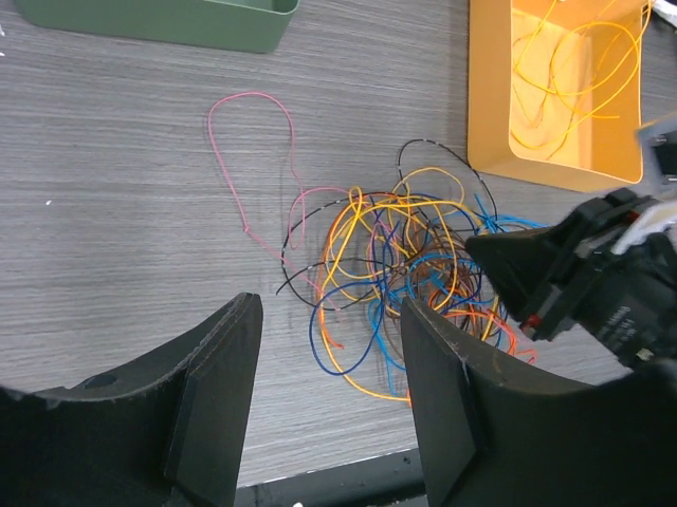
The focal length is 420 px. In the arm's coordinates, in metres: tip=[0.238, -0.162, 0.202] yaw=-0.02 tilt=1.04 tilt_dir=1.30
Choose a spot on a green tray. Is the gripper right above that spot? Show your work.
Green tray: at (240, 25)
Going straight down, the gripper lands at: (238, 303)
Offset right in the picture ~ -0.013 m
Offset up in the picture ~ 0.198 m
Picture right, in the arm's axes = (cos(yaw), sin(yaw)) = (cos(-0.02), sin(-0.02)) = (1.000, -0.020)
Picture up, in the arm's axes = (-sin(yaw), cos(yaw)) = (0.020, 1.000)
Move = offset right * picture right + offset up * picture up = -0.013 * (1.000, -0.020) + 0.198 * (0.020, 1.000) = (-0.009, 0.198) m
New position = tip + move = (0.238, -0.162) + (-0.009, 0.198) = (0.229, 0.036) m
Length of the move = sqrt((-0.009)**2 + 0.198**2) = 0.198 m
Lined up (within 0.02 m)? 0.198 >= 0.02, so no
